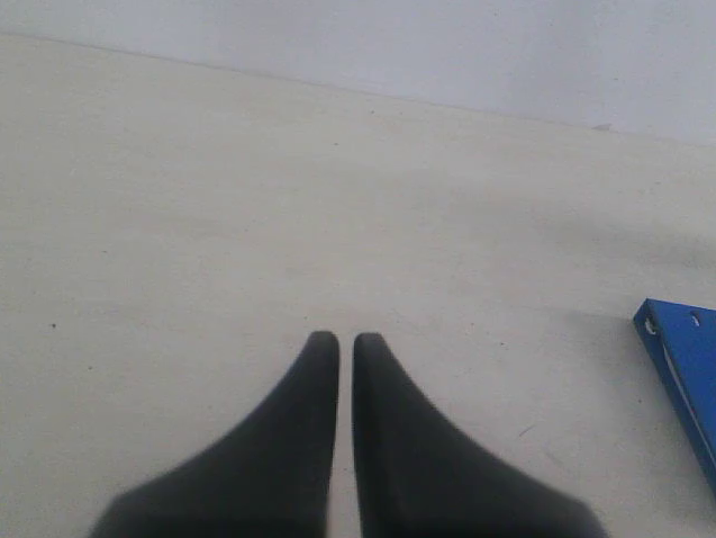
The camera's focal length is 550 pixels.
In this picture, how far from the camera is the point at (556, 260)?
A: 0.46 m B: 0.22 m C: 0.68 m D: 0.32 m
A
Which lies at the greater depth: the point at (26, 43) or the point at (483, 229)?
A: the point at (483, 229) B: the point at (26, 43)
B
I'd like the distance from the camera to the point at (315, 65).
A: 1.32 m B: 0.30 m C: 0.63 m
C
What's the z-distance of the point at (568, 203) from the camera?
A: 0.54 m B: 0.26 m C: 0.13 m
A
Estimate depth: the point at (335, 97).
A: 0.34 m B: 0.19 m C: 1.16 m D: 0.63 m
D
